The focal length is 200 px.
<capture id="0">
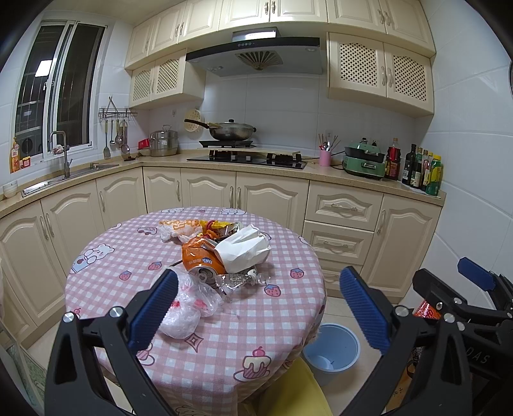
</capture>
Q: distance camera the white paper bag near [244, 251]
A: 32.1 centimetres.
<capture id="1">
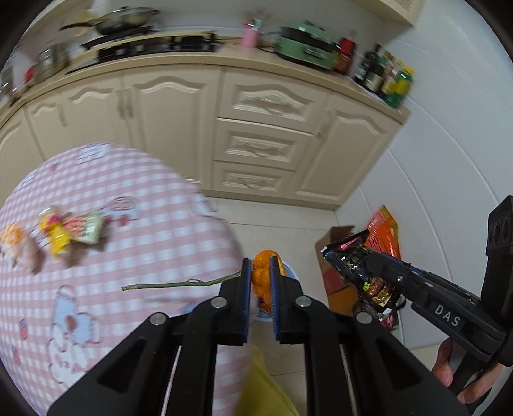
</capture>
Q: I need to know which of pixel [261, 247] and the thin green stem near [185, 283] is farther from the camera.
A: Pixel [261, 247].
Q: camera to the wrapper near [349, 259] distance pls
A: 17.0 centimetres.
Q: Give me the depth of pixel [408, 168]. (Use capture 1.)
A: 68.1 centimetres.
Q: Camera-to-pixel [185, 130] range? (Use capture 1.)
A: 73.8 centimetres.
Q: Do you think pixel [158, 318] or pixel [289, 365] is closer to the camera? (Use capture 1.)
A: Pixel [158, 318].
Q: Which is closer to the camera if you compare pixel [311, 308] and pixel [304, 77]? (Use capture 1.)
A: Pixel [311, 308].
